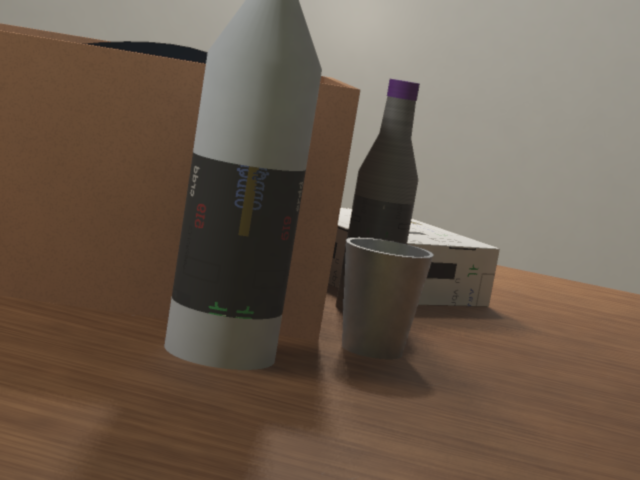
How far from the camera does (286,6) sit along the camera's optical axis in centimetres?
89.7

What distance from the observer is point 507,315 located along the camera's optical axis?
51.48 inches

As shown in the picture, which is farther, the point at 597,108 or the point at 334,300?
the point at 597,108

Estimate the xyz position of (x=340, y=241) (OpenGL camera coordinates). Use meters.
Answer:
(0.022, -0.002, -1.299)

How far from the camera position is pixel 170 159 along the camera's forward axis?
3.334ft

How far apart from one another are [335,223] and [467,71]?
354.1cm

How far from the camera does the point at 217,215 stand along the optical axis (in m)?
0.899

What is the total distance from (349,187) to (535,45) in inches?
34.03

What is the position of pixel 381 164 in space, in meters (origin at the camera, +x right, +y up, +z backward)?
(0.059, 0.073, -1.162)

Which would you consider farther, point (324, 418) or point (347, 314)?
point (347, 314)

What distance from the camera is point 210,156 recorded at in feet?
2.952

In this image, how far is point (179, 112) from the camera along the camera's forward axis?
1010mm

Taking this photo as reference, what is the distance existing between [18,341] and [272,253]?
0.199 m

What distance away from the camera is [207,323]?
0.911 meters

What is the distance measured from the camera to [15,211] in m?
1.014

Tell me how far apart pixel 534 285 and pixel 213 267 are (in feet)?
2.368

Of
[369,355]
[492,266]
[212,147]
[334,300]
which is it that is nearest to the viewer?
[212,147]

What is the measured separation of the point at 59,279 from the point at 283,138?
25.9cm

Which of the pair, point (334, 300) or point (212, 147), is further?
point (334, 300)

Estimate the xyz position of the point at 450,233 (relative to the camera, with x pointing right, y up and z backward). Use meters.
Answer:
(0.149, 0.007, -1.385)

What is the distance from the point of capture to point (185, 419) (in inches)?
30.76

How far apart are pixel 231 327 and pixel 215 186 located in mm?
107

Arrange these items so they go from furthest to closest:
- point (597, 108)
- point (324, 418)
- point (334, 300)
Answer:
point (597, 108) → point (334, 300) → point (324, 418)
